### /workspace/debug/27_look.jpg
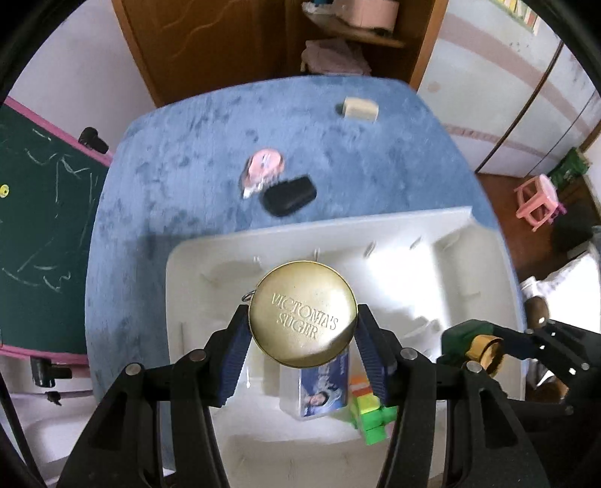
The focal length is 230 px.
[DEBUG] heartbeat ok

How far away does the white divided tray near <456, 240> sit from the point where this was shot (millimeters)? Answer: 226 millimetres
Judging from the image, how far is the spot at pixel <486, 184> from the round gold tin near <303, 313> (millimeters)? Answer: 1653 millimetres
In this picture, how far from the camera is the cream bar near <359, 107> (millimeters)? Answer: 312 millimetres
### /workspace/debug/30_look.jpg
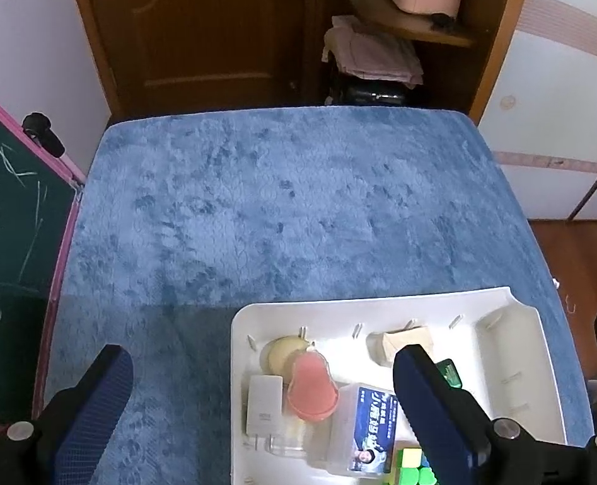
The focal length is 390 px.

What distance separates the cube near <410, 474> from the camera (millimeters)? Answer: 282 millimetres
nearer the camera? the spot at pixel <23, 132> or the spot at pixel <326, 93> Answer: the spot at pixel <23, 132>
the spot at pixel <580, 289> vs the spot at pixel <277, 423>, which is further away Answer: the spot at pixel <580, 289>
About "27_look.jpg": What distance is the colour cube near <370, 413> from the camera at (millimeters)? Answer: 148 millimetres
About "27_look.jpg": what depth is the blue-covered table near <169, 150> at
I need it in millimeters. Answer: 312 millimetres
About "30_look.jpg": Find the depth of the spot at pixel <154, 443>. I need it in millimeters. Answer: 329 millimetres
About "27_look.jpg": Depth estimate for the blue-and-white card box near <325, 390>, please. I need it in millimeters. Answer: 163 millimetres
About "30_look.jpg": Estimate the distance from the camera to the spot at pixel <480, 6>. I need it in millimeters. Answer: 732 millimetres
